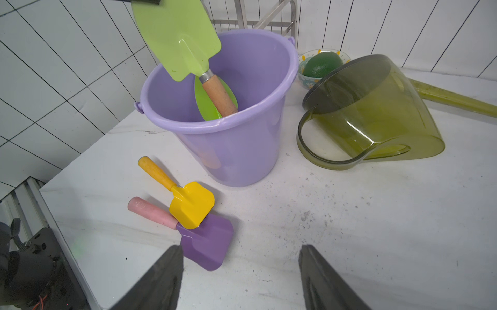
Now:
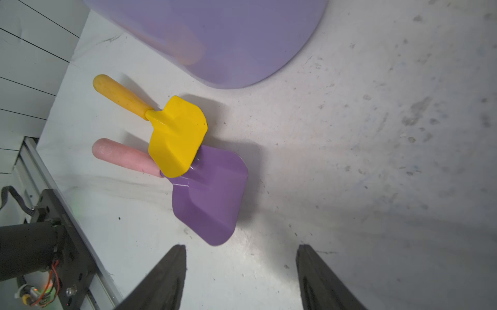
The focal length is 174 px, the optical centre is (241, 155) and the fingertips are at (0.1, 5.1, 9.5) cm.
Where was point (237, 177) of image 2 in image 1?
[227, 233]
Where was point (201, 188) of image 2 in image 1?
[201, 239]
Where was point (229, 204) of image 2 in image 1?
[219, 250]
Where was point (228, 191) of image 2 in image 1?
[219, 242]
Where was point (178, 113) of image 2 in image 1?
[193, 191]
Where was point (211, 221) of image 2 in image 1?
[206, 258]
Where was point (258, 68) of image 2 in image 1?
[244, 181]
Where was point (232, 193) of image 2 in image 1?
[221, 243]
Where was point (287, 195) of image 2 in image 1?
[251, 248]
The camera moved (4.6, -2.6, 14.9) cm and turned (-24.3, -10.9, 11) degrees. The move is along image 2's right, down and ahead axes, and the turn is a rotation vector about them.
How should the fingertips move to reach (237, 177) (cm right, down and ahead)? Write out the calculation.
Same point in image 1: (227, 233)
Lens distortion: small, but non-square pixels can throw off triangulation
Depth ≈ 15.1 cm
Right of the camera = (x - centre x) · depth / focal length = (237 - 241) · 15.1 / 174 = -0.3 cm
Down from the camera = (y - centre y) · depth / focal length = (177 - 155) · 15.1 / 174 = 1.9 cm
From the fingertips = (right, down, depth) - fingertips = (-0.3, 1.9, 15.1) - (0.1, 5.1, 9.5) = (-0.4, -3.2, 5.6) cm
Between the fingers? no
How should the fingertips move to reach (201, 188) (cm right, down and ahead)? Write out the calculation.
Same point in image 1: (201, 239)
Lens distortion: small
Without the rotation = (201, 239) rotated by (24.3, 10.9, -11) degrees = (245, 161)
Parallax in x = 245 - 201 = 44 px
Pixels from centre = 245 - 241 = 4 px
Depth = (focal length · move right - pixels from centre · move ahead) / parallax = (174 · 4.6 - 4 · 14.9) / 44 = (800.4 - 59.6) / 44 = 740.8 / 44 = 16.8 cm
Right of the camera ≈ -3.8 cm
Down from the camera ≈ 3.0 cm
From the fingertips = (right, down, depth) - fingertips = (-3.8, 3.0, 16.8) - (0.1, 5.1, 9.5) = (-3.9, -2.1, 7.3) cm
Between the fingers? no
